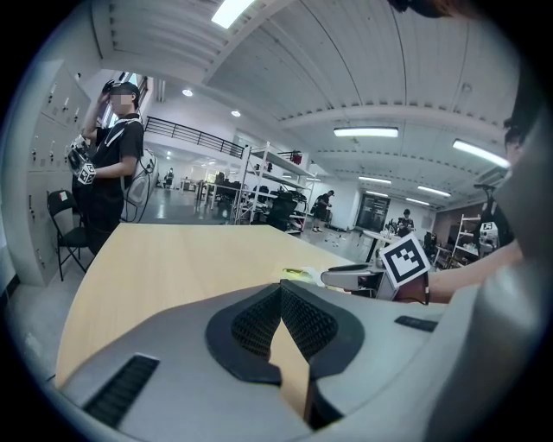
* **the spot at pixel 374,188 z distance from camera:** 4.998 metres
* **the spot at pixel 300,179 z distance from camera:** 3.919 metres
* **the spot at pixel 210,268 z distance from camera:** 0.375 metres
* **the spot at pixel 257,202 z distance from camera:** 2.539 metres
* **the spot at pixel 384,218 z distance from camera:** 4.946 metres
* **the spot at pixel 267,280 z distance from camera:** 0.395 metres
